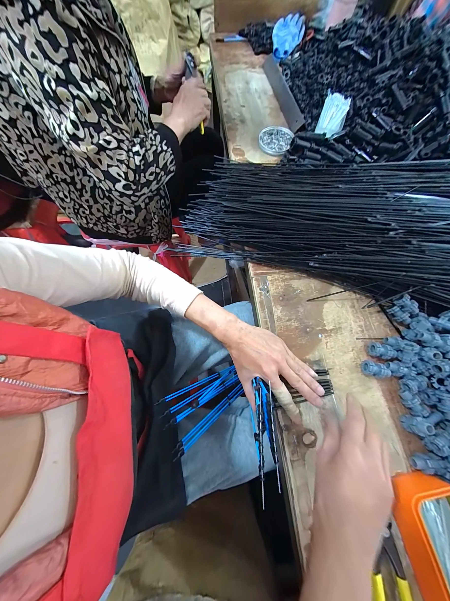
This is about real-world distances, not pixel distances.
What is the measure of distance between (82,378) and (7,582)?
5.20 inches

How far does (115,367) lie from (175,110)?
58.1cm

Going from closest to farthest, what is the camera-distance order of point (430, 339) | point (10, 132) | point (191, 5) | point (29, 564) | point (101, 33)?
1. point (29, 564)
2. point (430, 339)
3. point (101, 33)
4. point (10, 132)
5. point (191, 5)

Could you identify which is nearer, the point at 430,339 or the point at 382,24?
the point at 430,339

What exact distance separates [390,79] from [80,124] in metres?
0.695

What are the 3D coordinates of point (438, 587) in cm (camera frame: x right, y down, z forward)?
(25.5, 34.2, 23.2)

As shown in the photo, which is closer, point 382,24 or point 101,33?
point 101,33

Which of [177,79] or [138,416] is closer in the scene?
[138,416]

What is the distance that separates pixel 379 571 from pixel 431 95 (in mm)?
870

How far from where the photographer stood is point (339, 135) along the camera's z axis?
1.521 feet

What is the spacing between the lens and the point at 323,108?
500 mm

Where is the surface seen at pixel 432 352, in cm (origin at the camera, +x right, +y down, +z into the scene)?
(33.0, 8.3, 30.9)

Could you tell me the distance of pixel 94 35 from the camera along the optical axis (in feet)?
1.083

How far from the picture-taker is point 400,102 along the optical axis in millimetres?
450

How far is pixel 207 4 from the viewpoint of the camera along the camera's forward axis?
4.347 ft

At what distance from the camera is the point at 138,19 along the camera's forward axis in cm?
115.8

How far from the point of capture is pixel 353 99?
0.503m

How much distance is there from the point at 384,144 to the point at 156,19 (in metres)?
1.662

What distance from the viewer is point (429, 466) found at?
0.273m

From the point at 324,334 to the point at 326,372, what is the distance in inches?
2.53

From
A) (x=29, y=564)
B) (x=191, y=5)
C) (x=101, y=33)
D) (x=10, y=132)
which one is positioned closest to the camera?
(x=29, y=564)

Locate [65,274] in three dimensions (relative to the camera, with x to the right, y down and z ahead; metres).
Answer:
(-0.207, -0.034, 0.251)

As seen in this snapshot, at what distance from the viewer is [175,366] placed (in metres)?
0.425
